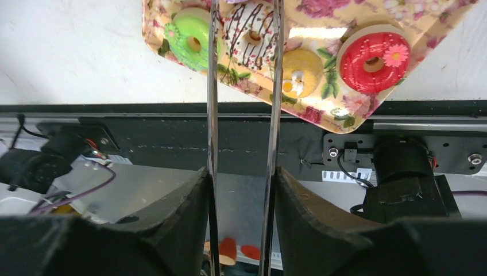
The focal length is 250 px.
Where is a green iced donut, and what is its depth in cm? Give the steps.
Position in the image: (186, 33)
Edges: (185, 65), (187, 16)
Size in pixels = √((187 − 185)² + (65 − 16)²) = 49 px
Actual size ≈ 5.5 cm
Depth = focal length × actual size ÷ size in pixels = 250 × 5.5 ÷ 49 = 28.1 cm
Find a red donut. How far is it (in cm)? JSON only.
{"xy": [384, 45], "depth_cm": 22.6}
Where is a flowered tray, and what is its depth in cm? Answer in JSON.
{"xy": [337, 108], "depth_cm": 32.2}
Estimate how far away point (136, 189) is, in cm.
64.6
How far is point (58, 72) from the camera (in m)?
0.42
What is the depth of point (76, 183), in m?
0.67
